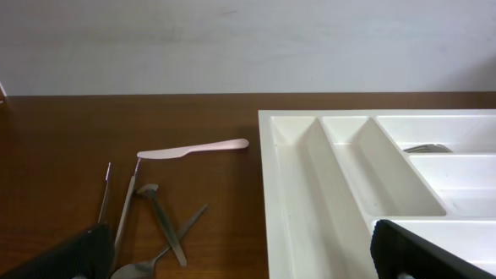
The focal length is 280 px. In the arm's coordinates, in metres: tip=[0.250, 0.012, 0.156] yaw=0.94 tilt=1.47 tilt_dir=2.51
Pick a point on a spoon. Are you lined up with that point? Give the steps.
Spoon: at (135, 274)
Where the gripper would land if lowered vertically: below the picture
Offset right in the picture ≈ -0.103 m
Offset up in the picture ≈ 0.089 m
Picture right, in the arm's axes = (cos(yaw), sin(yaw)) = (cos(0.94), sin(0.94)) = (0.590, 0.808)
Picture up, in the arm's axes = (-sin(yaw), cos(yaw)) = (-0.808, 0.590)
Move = offset right * picture right + offset up * picture up = -0.103 * (0.590, 0.808) + 0.089 * (-0.808, 0.590) = (-0.133, -0.031) m
Target = tip + move = (0.250, 0.012) + (-0.133, -0.031) = (0.117, -0.019) m
Length of the move = sqrt((-0.133)^2 + (-0.031)^2) = 0.137 m
Lined up (within 0.02 m)? 0.137 >= 0.02, so no
